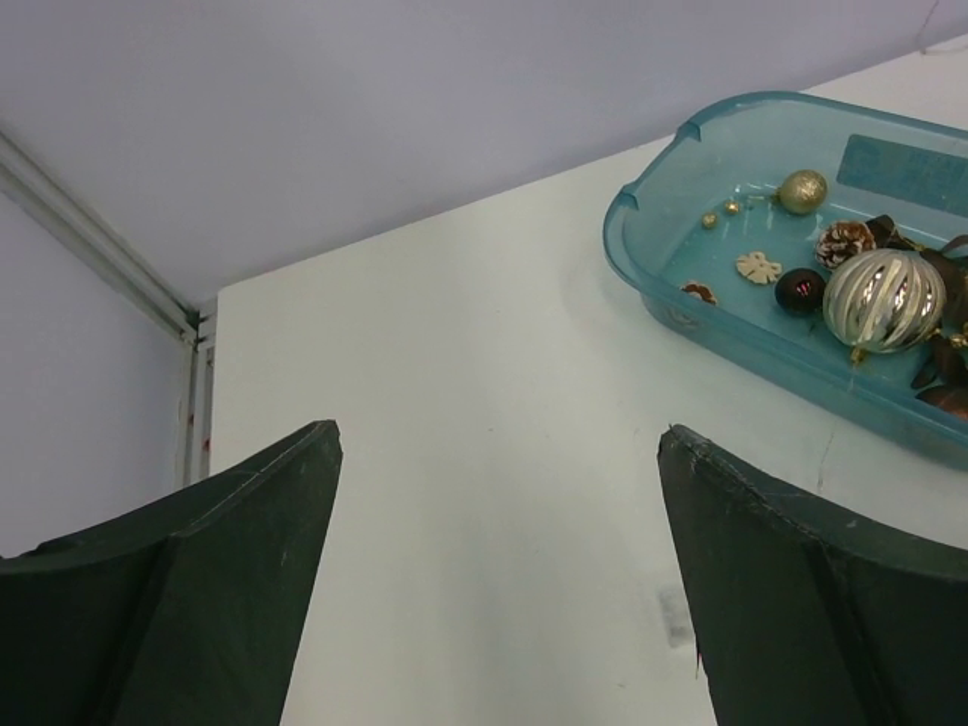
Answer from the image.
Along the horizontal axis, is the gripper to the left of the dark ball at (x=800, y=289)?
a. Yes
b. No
a. Yes
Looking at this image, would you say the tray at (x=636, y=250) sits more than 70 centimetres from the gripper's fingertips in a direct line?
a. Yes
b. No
b. No
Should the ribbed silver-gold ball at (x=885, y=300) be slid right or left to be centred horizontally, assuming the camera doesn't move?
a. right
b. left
b. left
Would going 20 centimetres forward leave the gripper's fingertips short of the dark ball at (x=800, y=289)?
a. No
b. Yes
b. Yes
